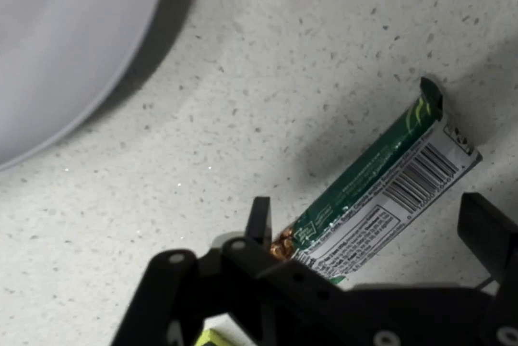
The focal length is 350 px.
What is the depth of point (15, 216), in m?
0.171
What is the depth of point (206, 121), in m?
0.162
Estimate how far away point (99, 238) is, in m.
0.185
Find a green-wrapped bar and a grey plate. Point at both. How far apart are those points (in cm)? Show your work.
Green-wrapped bar: at (369, 192), depth ~ 16.9 cm
Grey plate: at (51, 71), depth ~ 13.5 cm
Gap in the image plane ~ 13.8 cm
Depth gap = 16.9 - 13.5 = 3.4 cm
Distance = sqrt(gap in the image plane**2 + depth gap**2) = sqrt(13.8**2 + 3.4**2) = 14.2 cm
